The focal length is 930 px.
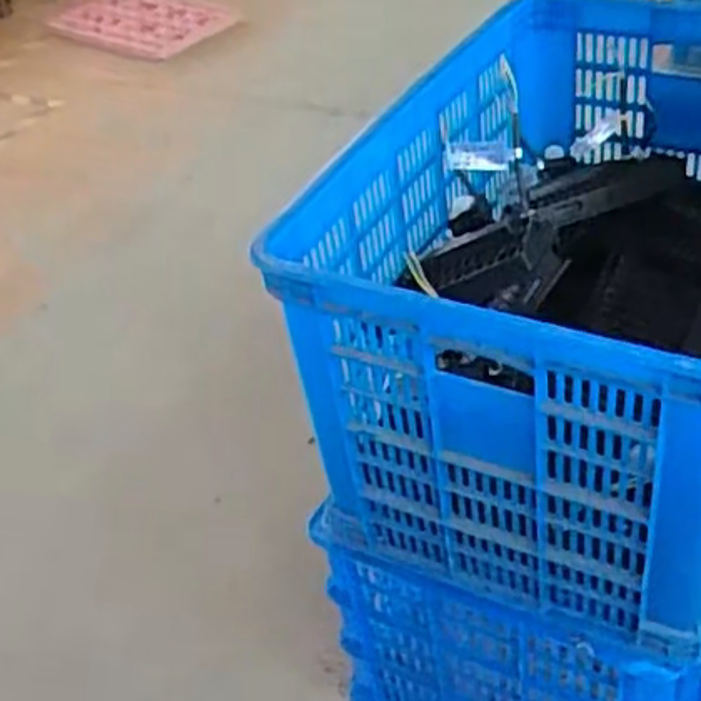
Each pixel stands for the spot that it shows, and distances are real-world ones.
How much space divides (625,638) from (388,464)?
26.7cm

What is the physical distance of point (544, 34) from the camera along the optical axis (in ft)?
3.704

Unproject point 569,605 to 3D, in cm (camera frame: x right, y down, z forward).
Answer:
(20.3, 23.5, 83.6)

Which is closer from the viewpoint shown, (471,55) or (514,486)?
(514,486)

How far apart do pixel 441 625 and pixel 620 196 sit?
19.16 inches

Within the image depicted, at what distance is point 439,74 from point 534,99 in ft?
0.766

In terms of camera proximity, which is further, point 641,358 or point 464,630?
point 464,630

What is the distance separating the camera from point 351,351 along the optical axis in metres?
0.764

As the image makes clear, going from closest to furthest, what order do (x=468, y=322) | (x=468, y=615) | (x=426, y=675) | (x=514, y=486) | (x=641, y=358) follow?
(x=641, y=358) → (x=468, y=322) → (x=514, y=486) → (x=468, y=615) → (x=426, y=675)

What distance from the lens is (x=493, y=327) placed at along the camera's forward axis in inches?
26.09

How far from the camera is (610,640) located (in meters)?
0.824

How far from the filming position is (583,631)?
0.839 m

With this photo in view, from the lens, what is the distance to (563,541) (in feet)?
2.551

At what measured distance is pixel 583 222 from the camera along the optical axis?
3.097 feet

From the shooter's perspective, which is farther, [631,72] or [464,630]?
[631,72]

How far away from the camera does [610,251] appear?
0.913 metres

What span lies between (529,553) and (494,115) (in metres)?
0.538

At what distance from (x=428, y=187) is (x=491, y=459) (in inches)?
14.34

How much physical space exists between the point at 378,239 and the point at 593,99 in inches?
15.51

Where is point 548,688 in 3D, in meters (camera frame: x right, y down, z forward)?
(0.204, 0.349, 0.930)

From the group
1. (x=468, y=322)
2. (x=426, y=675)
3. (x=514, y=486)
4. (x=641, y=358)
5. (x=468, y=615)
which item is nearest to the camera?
(x=641, y=358)

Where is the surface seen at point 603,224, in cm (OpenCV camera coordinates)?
(25.8, -12.9, 94.0)

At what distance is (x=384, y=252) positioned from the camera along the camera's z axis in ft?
3.139
